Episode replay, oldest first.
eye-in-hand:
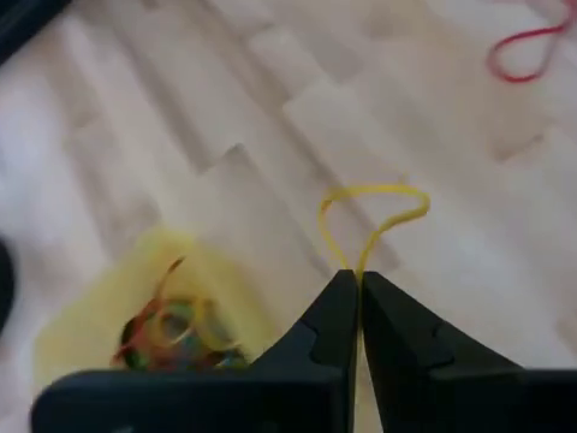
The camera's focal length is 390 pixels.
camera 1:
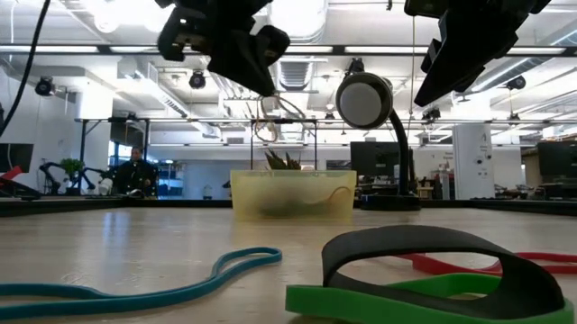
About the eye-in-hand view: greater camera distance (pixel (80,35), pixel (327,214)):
pixel (80,35)
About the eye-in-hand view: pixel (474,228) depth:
235 millimetres
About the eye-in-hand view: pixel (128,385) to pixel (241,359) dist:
227 millimetres
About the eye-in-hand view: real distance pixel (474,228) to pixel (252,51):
229 millimetres
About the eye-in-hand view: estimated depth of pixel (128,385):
36 millimetres
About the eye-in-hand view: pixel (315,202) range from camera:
280 millimetres
